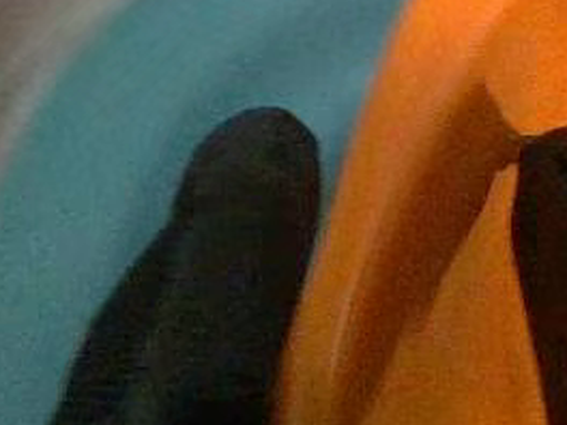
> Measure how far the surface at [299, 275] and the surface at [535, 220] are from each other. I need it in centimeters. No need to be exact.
About 3 centimeters
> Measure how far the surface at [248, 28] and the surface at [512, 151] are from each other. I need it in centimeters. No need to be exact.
About 12 centimeters
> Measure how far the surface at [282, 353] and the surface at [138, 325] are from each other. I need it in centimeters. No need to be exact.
About 1 centimeter
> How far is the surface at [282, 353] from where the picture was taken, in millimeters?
About 65 millimeters
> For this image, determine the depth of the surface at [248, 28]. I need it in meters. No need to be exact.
About 0.20 meters
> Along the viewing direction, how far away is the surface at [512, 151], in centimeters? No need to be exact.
About 10 centimeters
